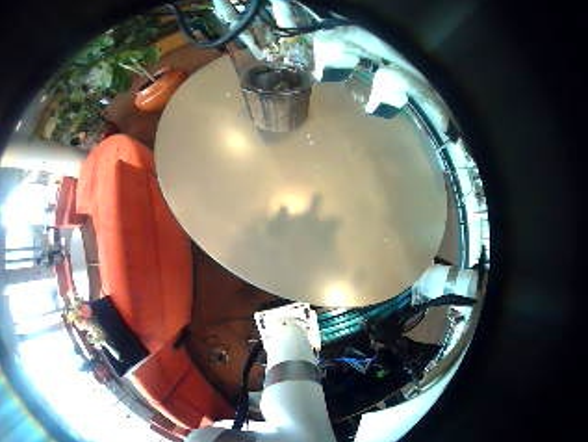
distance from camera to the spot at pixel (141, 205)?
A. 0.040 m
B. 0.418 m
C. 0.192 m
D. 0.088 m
B
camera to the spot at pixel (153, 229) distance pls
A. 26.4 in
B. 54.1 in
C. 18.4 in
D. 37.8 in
C
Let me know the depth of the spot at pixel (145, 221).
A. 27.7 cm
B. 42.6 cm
B
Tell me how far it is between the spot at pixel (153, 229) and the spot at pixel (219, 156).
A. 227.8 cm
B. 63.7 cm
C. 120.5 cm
B
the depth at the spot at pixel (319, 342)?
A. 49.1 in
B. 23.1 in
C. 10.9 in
C
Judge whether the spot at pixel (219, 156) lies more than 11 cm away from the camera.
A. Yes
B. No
A
